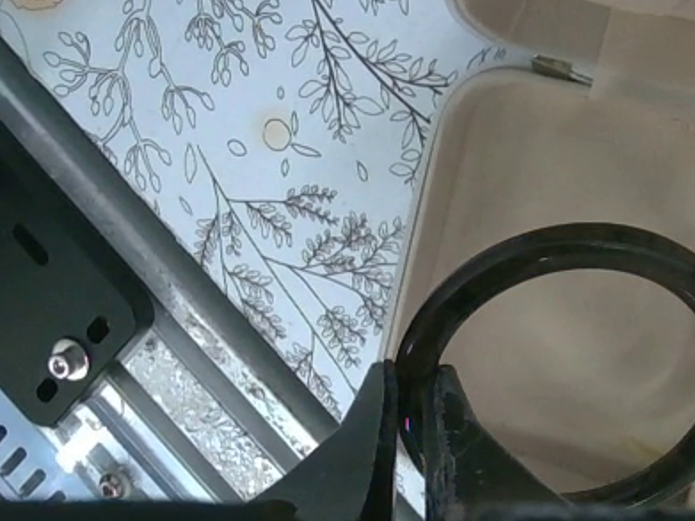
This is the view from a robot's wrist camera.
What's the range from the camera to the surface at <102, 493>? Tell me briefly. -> From the viewpoint of this photo, the surface at <102, 493> is 256 mm away.
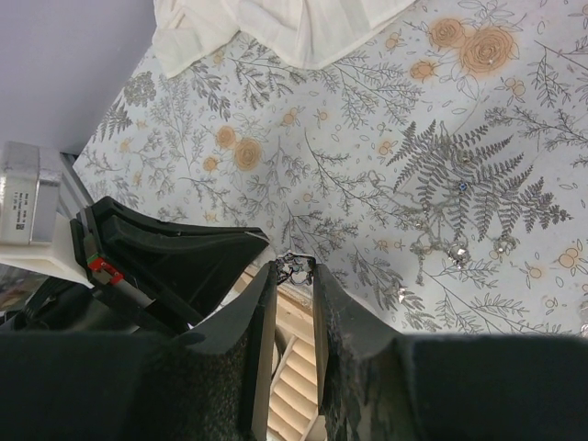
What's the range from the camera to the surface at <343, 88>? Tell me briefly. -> From the viewpoint of this photo, the surface at <343, 88> is 379 mm away.
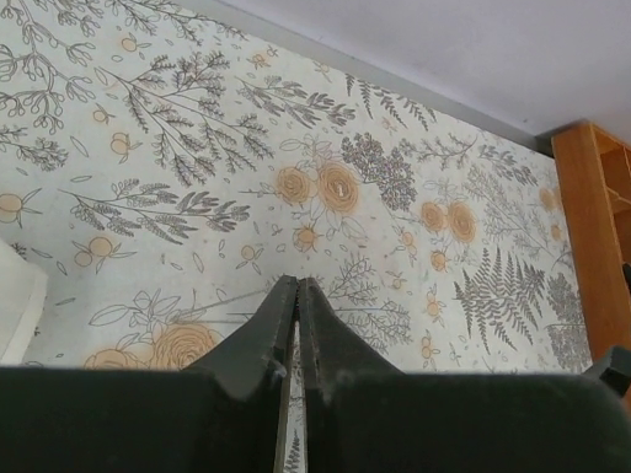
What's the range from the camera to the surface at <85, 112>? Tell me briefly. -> From the viewpoint of this photo, the surface at <85, 112> is 261 mm away.
